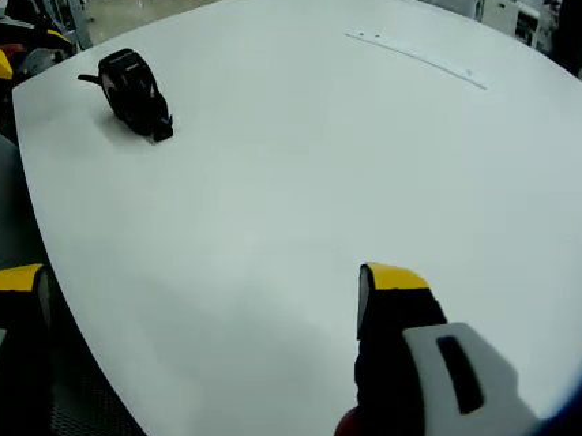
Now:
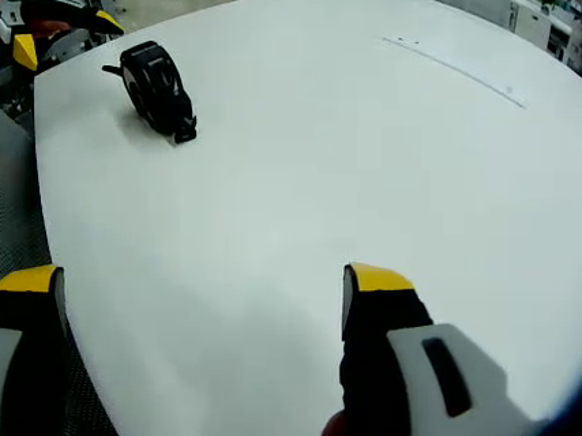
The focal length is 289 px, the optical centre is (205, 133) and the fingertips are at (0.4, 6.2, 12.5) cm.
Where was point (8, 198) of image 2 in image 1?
[1, 203]
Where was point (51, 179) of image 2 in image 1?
[37, 184]
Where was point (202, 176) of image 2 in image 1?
[182, 175]
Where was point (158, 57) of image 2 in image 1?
[134, 63]
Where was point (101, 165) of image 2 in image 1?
[82, 168]
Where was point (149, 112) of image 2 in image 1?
[128, 114]
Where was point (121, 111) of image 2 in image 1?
[100, 115]
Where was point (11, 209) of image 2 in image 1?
[4, 213]
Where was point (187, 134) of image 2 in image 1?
[164, 132]
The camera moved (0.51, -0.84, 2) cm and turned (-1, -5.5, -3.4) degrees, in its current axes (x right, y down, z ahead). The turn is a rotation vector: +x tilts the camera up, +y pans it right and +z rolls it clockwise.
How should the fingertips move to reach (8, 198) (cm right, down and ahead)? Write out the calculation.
Same point in image 1: (1, 203)
Lens distortion: too large to triangulate
Depth ≈ 23.3 cm
Right of the camera ≈ -19.4 cm
Down from the camera ≈ 6.4 cm
From the fingertips = (right, down, depth) - fingertips = (-19.4, 6.4, 23.3) - (0.4, 6.2, 12.5) = (-19.8, 0.2, 10.8) cm
Between the fingers? no
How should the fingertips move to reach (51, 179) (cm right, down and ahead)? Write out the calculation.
Same point in image 1: (37, 184)
Lens distortion: too large to triangulate
Depth ≈ 27.1 cm
Right of the camera ≈ -16.2 cm
Down from the camera ≈ 4.8 cm
From the fingertips = (right, down, depth) - fingertips = (-16.2, 4.8, 27.1) - (0.4, 6.2, 12.5) = (-16.6, -1.4, 14.6) cm
Between the fingers? no
